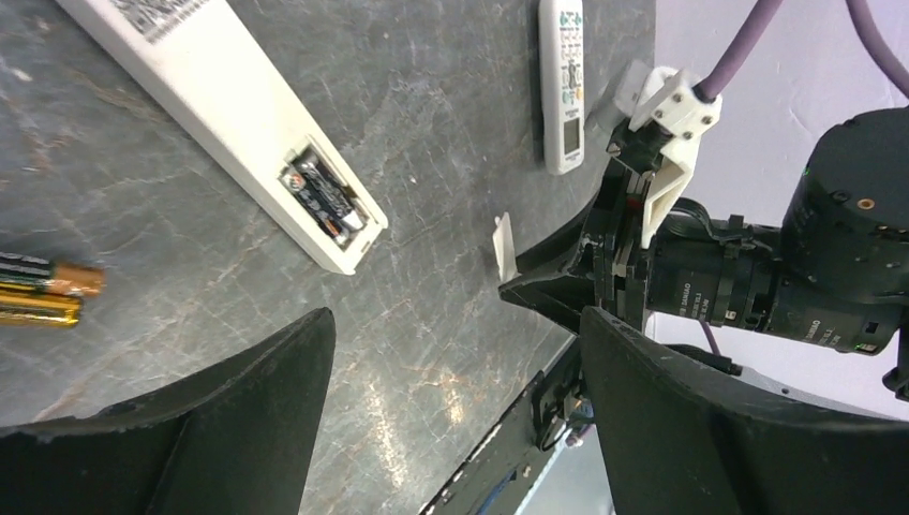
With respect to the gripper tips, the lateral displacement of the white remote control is 7.7 centimeters to the right.
